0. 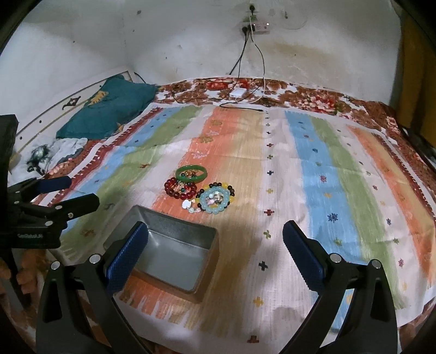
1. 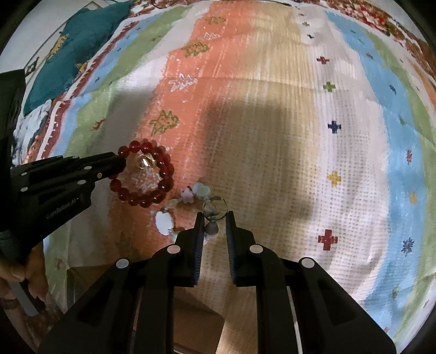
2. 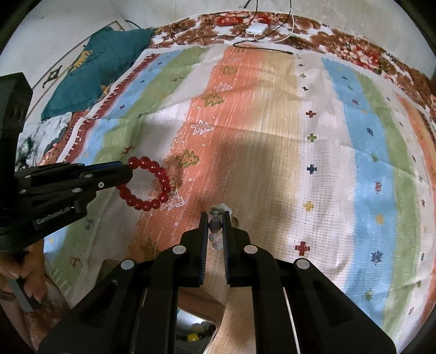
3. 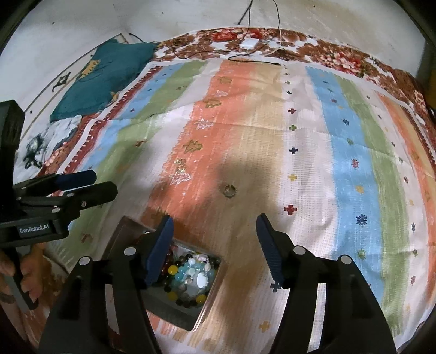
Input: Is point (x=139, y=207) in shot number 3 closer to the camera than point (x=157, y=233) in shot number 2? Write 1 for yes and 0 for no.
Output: 0
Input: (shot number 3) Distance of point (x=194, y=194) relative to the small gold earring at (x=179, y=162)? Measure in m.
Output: approx. 0.077m
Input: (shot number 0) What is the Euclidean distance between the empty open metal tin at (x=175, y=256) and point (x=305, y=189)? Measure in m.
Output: approx. 0.296m
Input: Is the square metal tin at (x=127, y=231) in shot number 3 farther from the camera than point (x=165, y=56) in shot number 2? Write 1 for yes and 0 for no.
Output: 0
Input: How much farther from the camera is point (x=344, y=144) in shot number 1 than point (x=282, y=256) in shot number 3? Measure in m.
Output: 0.060m
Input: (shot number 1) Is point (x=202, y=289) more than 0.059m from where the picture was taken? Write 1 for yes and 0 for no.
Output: 1
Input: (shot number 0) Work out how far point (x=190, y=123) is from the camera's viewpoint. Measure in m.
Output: approx. 0.614m
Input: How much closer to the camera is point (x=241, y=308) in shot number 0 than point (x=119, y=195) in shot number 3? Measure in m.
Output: 0.121m
